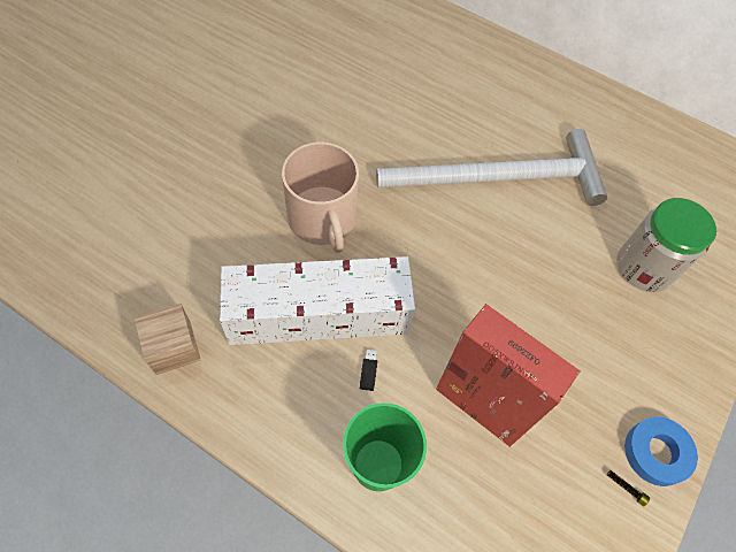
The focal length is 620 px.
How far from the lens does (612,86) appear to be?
3.060 feet

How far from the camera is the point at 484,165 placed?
2.691 ft

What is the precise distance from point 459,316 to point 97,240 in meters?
0.455

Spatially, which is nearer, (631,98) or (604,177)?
(604,177)

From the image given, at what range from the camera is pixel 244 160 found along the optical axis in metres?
0.837

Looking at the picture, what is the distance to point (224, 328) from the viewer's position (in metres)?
0.670

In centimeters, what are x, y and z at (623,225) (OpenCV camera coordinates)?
(33.6, -6.6, 81.6)

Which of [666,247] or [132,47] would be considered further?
[132,47]

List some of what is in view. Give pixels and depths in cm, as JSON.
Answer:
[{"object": "cup", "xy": [384, 446], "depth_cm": 66.4}, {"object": "box", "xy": [504, 376], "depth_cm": 55.9}, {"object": "block", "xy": [167, 339], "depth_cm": 65.9}, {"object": "plug", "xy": [368, 370], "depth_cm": 69.8}]

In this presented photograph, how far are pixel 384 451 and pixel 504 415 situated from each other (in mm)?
134

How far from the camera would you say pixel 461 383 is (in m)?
0.636

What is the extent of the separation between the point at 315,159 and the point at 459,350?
318 millimetres

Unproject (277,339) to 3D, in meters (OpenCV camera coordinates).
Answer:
(-0.103, 0.073, 0.711)

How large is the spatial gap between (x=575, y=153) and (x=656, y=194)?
0.122 metres

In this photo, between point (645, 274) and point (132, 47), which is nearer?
point (645, 274)

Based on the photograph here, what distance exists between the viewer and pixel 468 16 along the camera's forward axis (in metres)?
0.990

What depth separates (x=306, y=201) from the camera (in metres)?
0.702

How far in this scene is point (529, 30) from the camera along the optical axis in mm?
959
